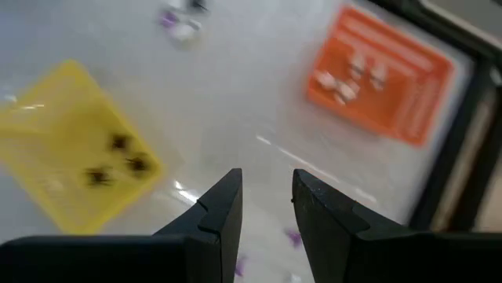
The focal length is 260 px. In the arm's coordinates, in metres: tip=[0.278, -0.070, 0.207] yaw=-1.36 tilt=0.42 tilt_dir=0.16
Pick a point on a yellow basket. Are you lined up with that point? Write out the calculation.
Yellow basket: pixel (79, 159)
Going straight down, the gripper lands at: (253, 165)
Gap right in the image ≈ -0.208 m
Gap up in the image ≈ 0.006 m
Image right, in the arm's axes = (cos(yaw), sin(yaw)) = (cos(-1.36), sin(-1.36)) = (0.209, -0.978)
Image up, in the arm's axes = (-sin(yaw), cos(yaw)) = (0.978, 0.209)
Move = gap right × image right + gap up × image up = -0.208 × (0.209, -0.978) + 0.006 × (0.978, 0.209) = (-0.038, 0.205) m
New position = tip + move = (0.278, -0.070) + (-0.038, 0.205) = (0.240, 0.135) m
Distance to move = √((-0.038)² + 0.205²) = 0.208 m
Lined up (within 0.02 m)? 0.208 ≥ 0.02, so no
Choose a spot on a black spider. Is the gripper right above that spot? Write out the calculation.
Black spider: pixel (98, 175)
Going straight down, the gripper lands at: (253, 165)
Gap right in the image ≈ -0.186 m
Gap up in the image ≈ -0.013 m
Image right, in the arm's axes = (cos(yaw), sin(yaw)) = (cos(-1.36), sin(-1.36)) = (0.209, -0.978)
Image up, in the arm's axes = (-sin(yaw), cos(yaw)) = (0.978, 0.209)
Move = gap right × image right + gap up × image up = -0.186 × (0.209, -0.978) + (-0.013) × (0.978, 0.209) = (-0.052, 0.179) m
New position = tip + move = (0.278, -0.070) + (-0.052, 0.179) = (0.226, 0.109) m
Distance to move = √((-0.052)² + 0.179²) = 0.186 m
Lined up (within 0.02 m)? 0.186 ≥ 0.02, so no
